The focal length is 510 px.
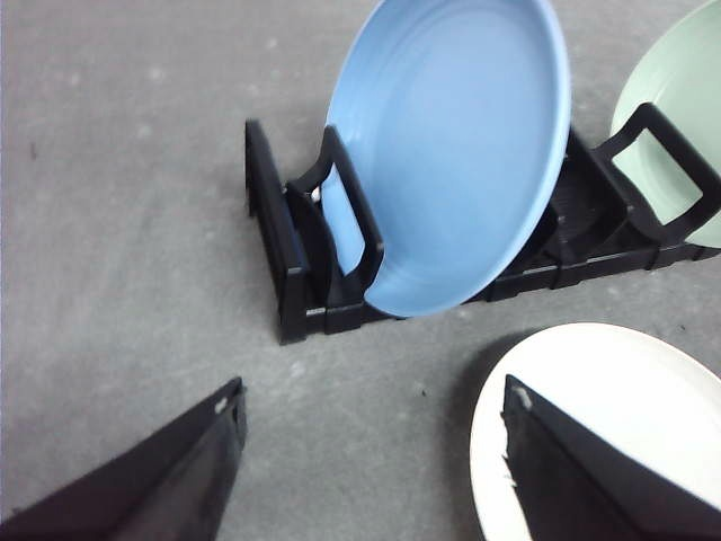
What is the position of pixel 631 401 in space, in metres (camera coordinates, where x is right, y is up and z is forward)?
(0.169, -0.087, 0.340)

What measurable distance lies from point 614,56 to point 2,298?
2.149 ft

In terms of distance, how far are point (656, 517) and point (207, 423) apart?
7.8 centimetres

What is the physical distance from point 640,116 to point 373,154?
0.235 metres

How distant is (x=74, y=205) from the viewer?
1.170 ft

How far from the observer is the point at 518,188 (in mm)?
248

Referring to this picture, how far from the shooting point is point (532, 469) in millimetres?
105

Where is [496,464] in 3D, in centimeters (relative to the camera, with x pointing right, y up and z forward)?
(7.0, -11.3, 29.7)

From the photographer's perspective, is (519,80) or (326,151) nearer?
(519,80)

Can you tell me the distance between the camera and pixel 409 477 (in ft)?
0.960

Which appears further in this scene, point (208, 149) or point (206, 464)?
point (208, 149)

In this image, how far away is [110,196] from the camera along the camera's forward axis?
1.203ft

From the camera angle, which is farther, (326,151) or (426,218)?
(326,151)

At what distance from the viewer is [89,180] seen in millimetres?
372

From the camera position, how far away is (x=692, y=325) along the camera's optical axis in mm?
397

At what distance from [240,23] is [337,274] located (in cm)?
33.7

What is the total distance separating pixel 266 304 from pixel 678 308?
31.8 centimetres

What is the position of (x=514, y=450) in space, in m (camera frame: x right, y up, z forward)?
(0.031, -0.040, 0.115)

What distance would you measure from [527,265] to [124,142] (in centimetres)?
31.9

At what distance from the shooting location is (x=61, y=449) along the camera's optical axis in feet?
0.877

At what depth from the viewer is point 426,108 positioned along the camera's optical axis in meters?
0.328

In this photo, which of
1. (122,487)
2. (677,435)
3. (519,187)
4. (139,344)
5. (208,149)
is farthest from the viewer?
(208,149)

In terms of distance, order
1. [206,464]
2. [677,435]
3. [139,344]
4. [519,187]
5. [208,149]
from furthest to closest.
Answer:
[208,149], [677,435], [139,344], [519,187], [206,464]
